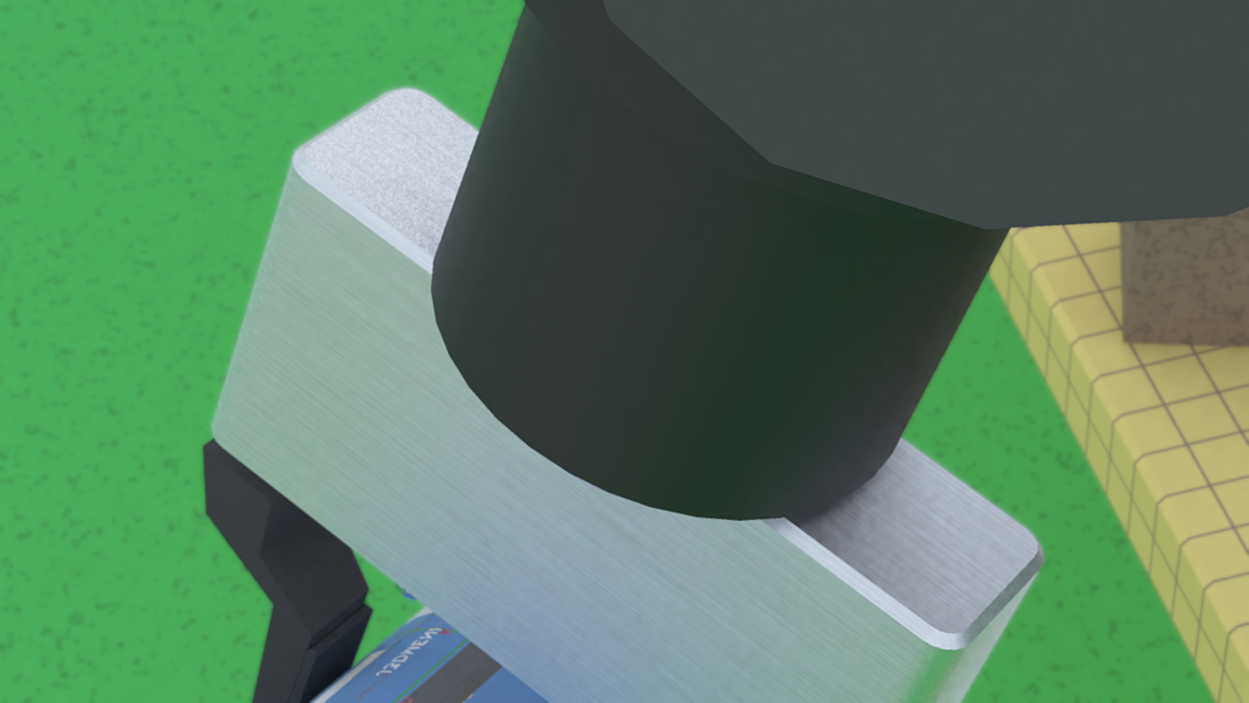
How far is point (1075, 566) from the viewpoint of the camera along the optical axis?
1722 mm

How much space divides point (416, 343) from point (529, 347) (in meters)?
0.042

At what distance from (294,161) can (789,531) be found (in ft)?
0.274

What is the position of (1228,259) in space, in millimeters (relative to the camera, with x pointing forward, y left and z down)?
(733, -143, -22)

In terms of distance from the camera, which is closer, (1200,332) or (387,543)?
(387,543)

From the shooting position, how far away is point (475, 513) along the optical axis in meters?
0.421

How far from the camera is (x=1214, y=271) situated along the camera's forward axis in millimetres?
736

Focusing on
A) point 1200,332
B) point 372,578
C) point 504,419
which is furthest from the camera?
point 372,578

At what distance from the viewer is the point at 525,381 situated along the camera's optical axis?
37.6 centimetres

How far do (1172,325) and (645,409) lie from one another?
402 mm

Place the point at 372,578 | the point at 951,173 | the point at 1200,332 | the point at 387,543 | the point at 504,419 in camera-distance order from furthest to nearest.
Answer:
1. the point at 372,578
2. the point at 1200,332
3. the point at 387,543
4. the point at 504,419
5. the point at 951,173

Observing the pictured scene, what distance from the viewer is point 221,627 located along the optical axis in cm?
171.8

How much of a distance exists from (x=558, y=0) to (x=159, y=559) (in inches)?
57.07

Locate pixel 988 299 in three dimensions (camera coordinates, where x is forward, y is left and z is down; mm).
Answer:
(1876, -221, -32)

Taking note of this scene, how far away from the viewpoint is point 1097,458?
759 millimetres

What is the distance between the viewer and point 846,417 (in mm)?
375

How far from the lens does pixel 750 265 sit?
352 mm

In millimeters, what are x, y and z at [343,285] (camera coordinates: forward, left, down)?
(415, 38, -9)

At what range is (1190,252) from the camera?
733 mm

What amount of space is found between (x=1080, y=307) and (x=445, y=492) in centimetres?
37.2

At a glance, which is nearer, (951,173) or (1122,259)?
(951,173)

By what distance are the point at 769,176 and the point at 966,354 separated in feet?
4.995

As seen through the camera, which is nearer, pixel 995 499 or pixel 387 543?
pixel 387 543
